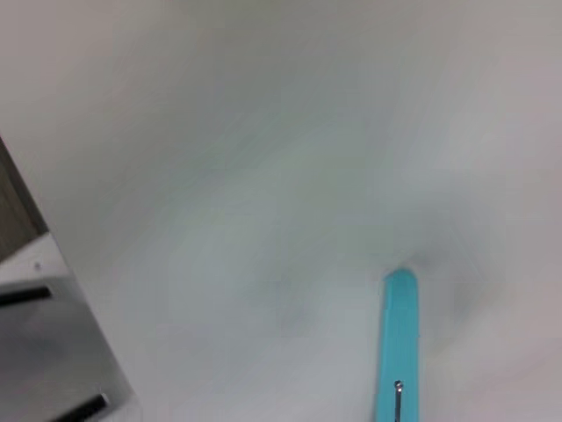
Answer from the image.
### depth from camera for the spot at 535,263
0.237 m.

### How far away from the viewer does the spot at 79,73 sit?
0.288 m.

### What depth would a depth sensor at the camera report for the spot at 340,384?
0.251 m.

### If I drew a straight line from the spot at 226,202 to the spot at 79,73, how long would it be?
0.109 m.

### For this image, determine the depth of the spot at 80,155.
0.284 m.

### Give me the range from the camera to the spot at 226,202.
0.267 m.

